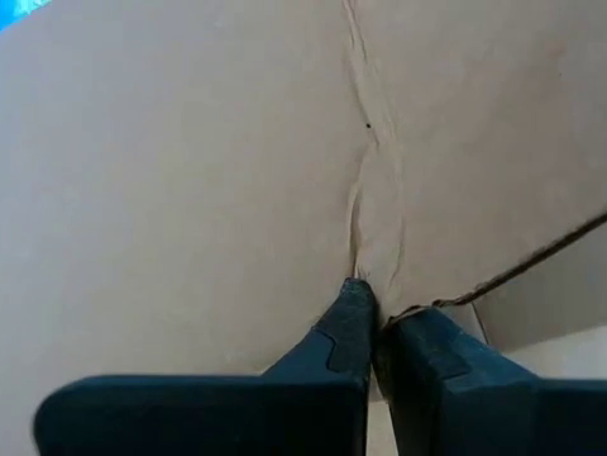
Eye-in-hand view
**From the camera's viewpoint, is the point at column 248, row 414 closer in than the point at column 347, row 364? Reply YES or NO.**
YES

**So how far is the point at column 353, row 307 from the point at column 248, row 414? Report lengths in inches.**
2.1 inches

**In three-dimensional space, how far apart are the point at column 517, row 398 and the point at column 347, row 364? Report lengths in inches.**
Approximately 1.2 inches.

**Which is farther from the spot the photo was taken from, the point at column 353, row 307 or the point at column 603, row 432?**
The point at column 353, row 307 is farther.

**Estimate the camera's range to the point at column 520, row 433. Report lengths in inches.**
I'd estimate 1.4 inches.

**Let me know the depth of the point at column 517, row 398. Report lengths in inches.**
Around 1.4 inches.

